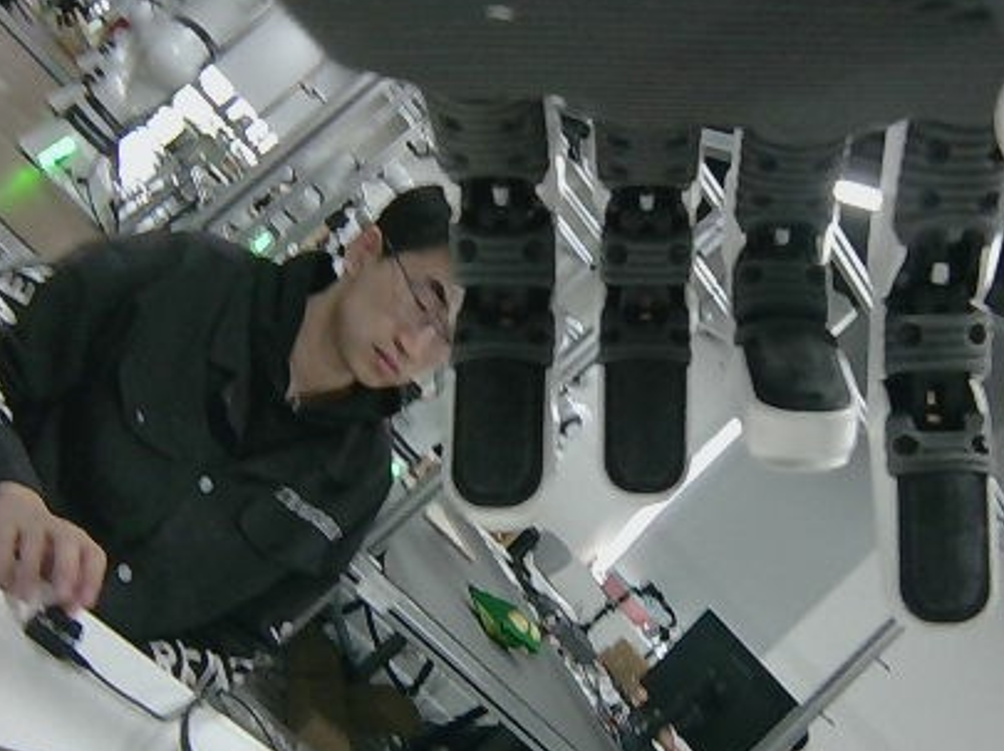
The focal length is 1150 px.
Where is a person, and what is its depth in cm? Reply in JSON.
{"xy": [204, 452], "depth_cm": 130.6}
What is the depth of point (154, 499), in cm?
127.1
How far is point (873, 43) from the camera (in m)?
0.097
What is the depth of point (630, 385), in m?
0.225
